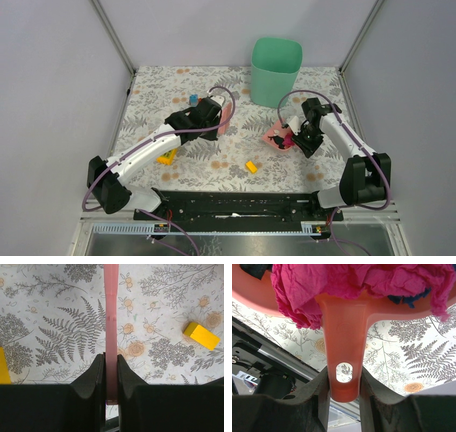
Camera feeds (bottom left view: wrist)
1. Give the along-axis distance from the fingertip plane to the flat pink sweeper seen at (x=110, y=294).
0.014 metres.
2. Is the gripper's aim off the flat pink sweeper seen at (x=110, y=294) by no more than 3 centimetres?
No.
